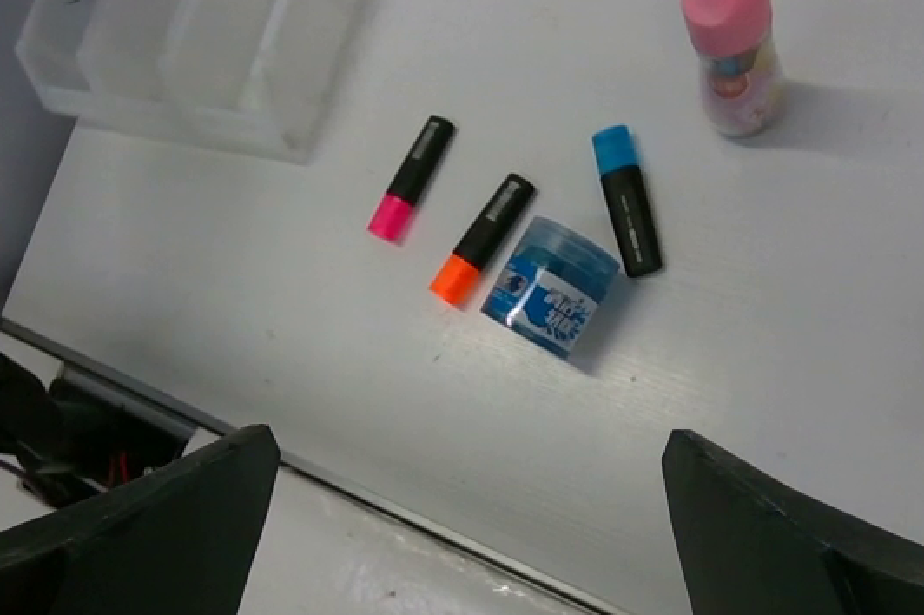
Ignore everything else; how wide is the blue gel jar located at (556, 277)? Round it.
Just about 6 centimetres.

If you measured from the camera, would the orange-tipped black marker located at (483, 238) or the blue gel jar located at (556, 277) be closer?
Pretty sure it's the blue gel jar.

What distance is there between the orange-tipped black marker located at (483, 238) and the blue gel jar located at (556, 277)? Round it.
I'd say 10 centimetres.

